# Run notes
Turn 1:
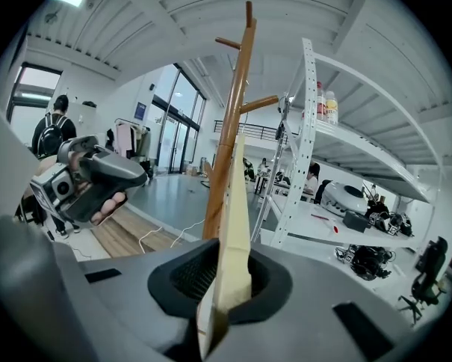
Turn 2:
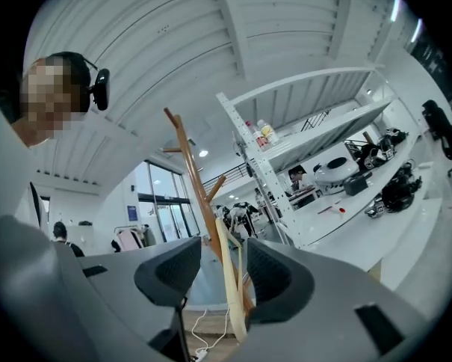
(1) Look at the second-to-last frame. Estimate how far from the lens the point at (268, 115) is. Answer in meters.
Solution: 4.62 metres
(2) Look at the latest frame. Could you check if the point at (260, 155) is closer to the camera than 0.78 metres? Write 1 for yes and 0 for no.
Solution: 1
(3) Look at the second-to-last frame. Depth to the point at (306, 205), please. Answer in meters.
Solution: 0.75 metres
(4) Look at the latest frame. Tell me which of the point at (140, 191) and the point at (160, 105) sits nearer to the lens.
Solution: The point at (160, 105)
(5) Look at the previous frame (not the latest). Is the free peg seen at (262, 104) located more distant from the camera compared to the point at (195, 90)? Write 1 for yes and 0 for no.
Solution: 0
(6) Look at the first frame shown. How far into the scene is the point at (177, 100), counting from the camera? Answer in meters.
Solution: 3.48 metres
